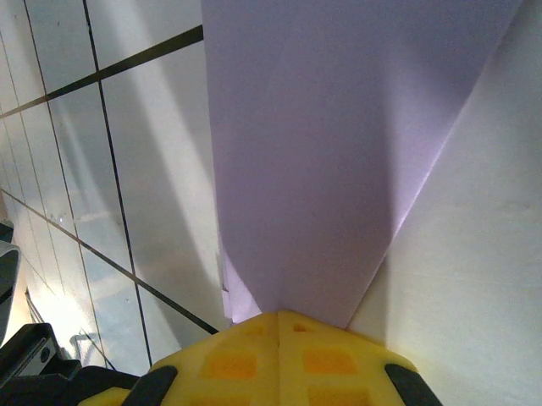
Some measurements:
### How much more distant from the viewpoint is the surface at [110, 64] than the surface at [295, 282]? Tell me briefly.
5.3 cm farther.

### Who is nearer to the camera, the surface at [228, 205] or the surface at [91, 109]? Tell me briefly.
The surface at [228, 205] sits closer.

### How much distance separates the camera from the surface at [242, 92]? Tell me briefly.
Around 8.2 cm.

### What is the distance between the camera and the surface at [306, 62]? Tell me briefly.
6.8 cm or so.

### What is the depth value of the surface at [219, 44]? Tell me briefly.
8.4 cm or so.

### The surface at [228, 205] and the surface at [306, 62]: distance? Tell me briefly.
That's roughly 4.6 cm.

